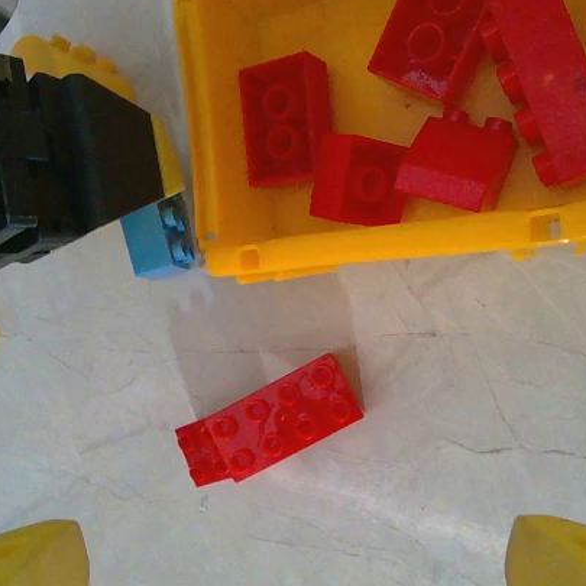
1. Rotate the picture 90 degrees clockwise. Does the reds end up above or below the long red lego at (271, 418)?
below
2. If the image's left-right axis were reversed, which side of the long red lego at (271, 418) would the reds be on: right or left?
left
